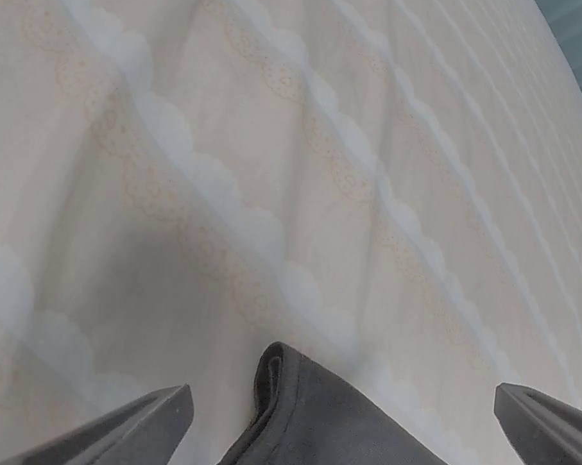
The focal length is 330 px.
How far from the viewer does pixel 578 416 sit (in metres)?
0.05

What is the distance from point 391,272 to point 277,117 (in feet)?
0.31

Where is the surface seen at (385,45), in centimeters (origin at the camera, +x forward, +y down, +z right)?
(20.2, -12.8, 6.2)

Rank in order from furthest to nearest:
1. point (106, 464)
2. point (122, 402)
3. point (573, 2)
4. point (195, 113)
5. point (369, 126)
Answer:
point (573, 2) → point (369, 126) → point (195, 113) → point (122, 402) → point (106, 464)

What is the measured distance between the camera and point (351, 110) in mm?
172

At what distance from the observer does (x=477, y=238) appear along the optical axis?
0.21 metres

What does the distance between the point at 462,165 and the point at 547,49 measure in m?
0.68

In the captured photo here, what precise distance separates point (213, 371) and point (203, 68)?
12.0cm

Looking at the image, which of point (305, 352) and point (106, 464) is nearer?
point (106, 464)

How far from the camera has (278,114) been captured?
147 mm

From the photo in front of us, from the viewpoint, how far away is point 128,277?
0.11 meters

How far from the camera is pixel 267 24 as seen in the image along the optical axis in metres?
0.15

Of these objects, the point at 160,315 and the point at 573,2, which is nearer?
the point at 160,315

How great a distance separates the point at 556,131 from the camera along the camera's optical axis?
40.6 cm

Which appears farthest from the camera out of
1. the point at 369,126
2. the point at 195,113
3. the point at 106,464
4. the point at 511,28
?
the point at 511,28

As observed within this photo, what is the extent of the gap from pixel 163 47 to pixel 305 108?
0.226 ft

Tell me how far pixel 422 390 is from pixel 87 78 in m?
0.21

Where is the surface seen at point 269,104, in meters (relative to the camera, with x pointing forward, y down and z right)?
(0.146, -0.058, -0.011)

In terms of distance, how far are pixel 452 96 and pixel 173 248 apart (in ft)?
0.78

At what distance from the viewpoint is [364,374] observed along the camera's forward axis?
0.477ft

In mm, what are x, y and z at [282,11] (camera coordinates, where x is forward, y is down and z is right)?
(161, -119, -7)

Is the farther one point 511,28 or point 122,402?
point 511,28

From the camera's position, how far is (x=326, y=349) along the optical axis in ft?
0.45
